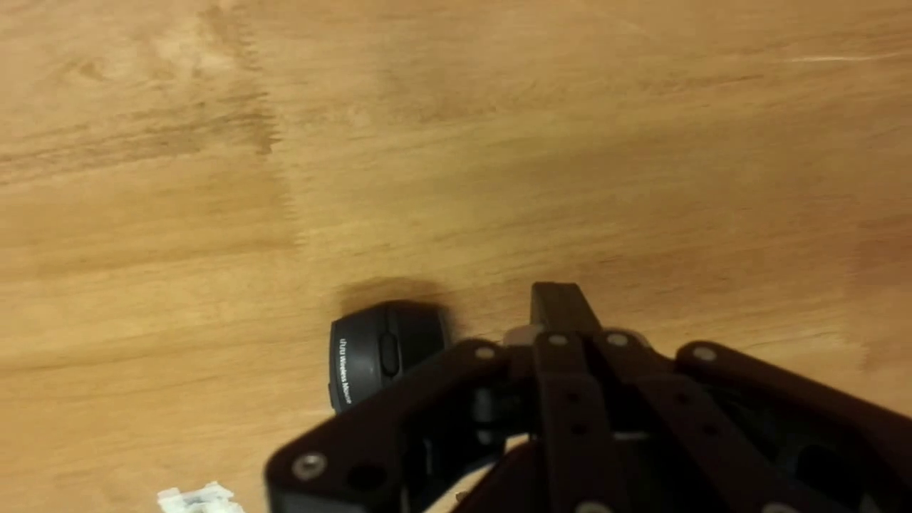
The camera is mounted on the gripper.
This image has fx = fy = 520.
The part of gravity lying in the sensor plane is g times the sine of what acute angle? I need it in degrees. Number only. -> 24
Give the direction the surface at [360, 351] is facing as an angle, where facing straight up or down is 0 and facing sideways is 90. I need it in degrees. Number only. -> 36
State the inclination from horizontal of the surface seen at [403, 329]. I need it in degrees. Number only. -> 44
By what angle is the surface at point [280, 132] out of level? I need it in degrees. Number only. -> 0
